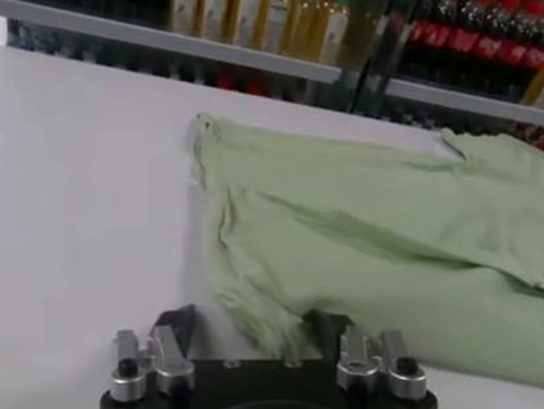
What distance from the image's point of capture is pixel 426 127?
131.5cm

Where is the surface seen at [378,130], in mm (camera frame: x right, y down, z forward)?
(135, -95, 563)

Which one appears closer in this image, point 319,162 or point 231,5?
point 319,162

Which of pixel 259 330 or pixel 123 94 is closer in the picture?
pixel 259 330

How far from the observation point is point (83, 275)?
0.776 feet

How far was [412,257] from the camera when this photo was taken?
0.34 meters

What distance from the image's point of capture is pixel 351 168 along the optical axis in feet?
1.45

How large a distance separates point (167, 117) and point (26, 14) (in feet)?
2.34

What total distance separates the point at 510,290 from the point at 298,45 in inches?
33.51

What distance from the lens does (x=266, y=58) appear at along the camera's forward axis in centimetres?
102.1

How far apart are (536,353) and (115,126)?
37.5cm

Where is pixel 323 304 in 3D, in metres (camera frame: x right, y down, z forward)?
(0.031, 0.061, 0.261)

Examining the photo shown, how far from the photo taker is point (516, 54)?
1141 mm

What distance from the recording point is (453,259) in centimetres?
34.1

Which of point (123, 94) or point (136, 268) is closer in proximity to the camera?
point (136, 268)

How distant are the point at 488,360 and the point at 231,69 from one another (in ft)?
3.42

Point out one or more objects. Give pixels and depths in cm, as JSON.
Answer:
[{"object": "shirt", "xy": [394, 233], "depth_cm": 34.0}]

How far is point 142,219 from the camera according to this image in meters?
0.29
